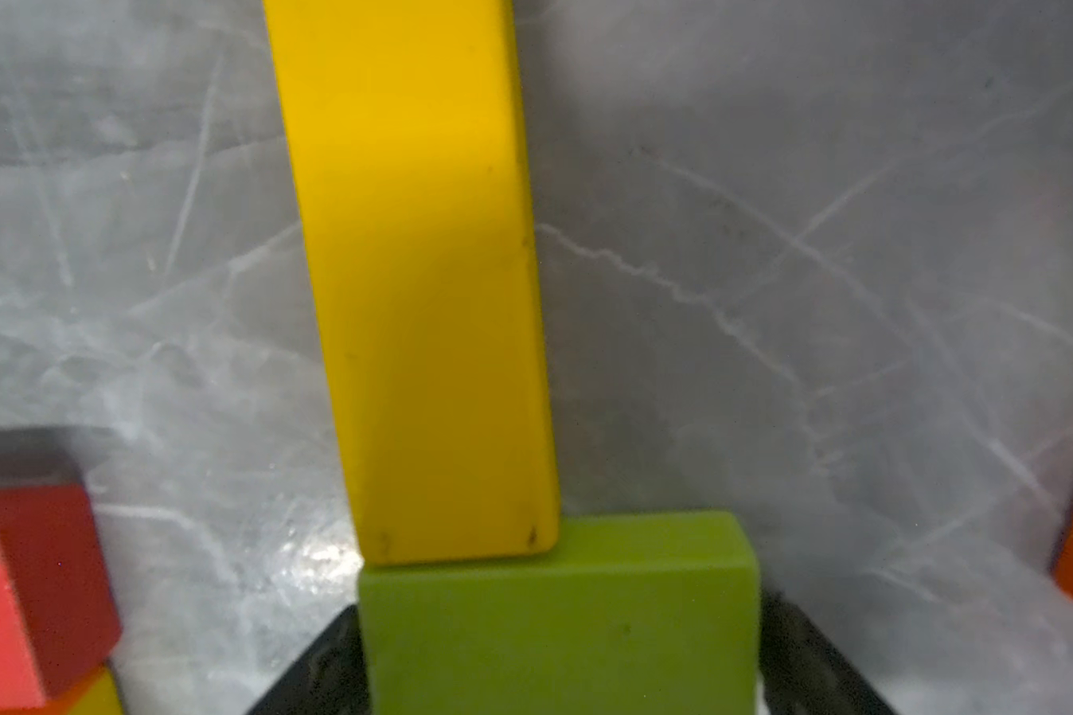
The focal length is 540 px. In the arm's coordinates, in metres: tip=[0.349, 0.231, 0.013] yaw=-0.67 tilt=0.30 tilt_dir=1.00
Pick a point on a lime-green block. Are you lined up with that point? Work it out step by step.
Lime-green block: at (559, 634)
Going straight down, the gripper lands at: (548, 639)
Gap right in the image ~ 0.001 m
Gap up in the image ~ 0.011 m
Image right, in the arm's axes = (cos(yaw), sin(yaw)) = (cos(-0.67), sin(-0.67)) = (0.784, -0.621)
Image up, in the arm's axes = (-sin(yaw), cos(yaw)) = (0.621, 0.784)
Move = gap right * image right + gap up * image up = 0.001 * (0.784, -0.621) + 0.011 * (0.621, 0.784) = (0.008, 0.008) m
Goal = tip + move = (0.349, 0.231) + (0.008, 0.008) = (0.357, 0.239) m
Length of the move = sqrt(0.008**2 + 0.008**2) = 0.011 m
Lined up (within 0.02 m)? 0.011 < 0.02, so yes
